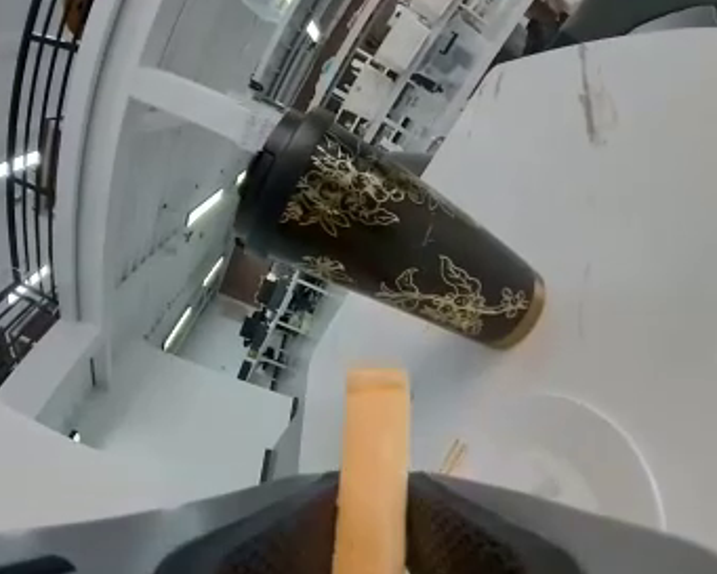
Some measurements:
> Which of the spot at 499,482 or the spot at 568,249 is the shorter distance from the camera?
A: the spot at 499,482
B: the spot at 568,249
A
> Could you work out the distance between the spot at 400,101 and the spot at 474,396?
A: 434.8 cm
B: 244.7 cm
B
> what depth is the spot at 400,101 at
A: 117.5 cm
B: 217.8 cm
B
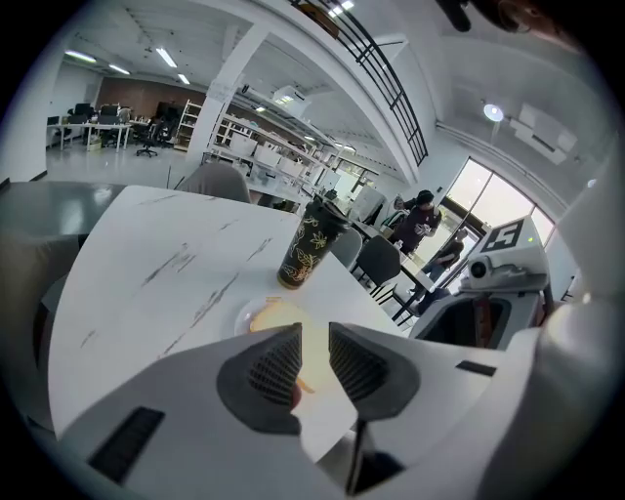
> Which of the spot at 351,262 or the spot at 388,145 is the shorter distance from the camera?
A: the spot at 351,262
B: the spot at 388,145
A
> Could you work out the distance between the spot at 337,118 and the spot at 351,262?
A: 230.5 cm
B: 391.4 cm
B
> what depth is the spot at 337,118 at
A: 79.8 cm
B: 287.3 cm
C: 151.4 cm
B
